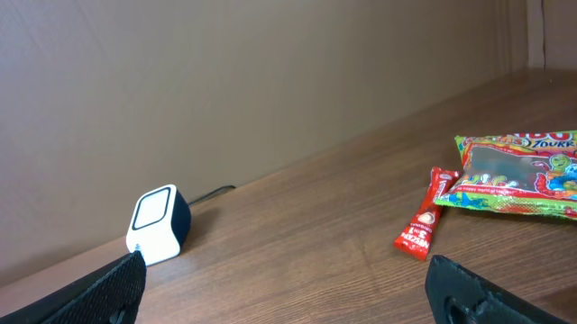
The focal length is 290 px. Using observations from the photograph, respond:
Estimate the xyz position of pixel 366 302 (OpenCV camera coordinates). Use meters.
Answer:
(0.080, 0.140, 0.287)

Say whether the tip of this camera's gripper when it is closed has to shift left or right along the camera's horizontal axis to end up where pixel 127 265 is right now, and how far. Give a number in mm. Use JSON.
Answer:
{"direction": "left", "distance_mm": 46}

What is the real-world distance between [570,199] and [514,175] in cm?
5.1

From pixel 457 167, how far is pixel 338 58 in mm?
294

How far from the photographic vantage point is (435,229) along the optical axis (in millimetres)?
331

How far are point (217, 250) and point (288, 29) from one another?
0.407m

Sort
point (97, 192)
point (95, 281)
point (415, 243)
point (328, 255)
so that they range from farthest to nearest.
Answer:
point (97, 192) > point (328, 255) > point (415, 243) > point (95, 281)

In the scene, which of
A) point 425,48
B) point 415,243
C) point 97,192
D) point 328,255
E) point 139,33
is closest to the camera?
point 415,243

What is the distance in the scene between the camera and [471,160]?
352mm

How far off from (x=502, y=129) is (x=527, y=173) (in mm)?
168

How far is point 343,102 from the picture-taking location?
1.966ft

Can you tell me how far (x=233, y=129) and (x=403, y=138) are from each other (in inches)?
13.10

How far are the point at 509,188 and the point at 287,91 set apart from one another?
15.61 inches

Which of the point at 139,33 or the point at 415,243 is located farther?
the point at 139,33

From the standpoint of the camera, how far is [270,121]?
0.599 m

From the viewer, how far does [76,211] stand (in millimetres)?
639

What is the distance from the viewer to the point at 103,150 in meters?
0.590

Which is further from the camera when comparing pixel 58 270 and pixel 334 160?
pixel 58 270

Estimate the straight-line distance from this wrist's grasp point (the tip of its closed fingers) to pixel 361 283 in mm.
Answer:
247

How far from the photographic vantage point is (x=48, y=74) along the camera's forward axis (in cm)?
52.1

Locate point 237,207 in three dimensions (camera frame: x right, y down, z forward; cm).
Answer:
(-9.3, 9.0, 56.8)

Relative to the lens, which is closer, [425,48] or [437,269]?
[437,269]

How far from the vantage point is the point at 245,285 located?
0.375 m

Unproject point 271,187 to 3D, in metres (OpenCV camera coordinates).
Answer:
(-0.028, 0.053, 0.585)

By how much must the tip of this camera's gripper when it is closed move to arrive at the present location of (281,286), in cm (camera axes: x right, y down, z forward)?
(-0.5, 11.6, 25.4)

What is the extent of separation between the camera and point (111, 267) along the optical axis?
78mm

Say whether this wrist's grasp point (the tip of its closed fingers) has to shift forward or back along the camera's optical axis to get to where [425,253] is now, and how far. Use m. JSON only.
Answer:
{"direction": "forward", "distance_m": 0.209}
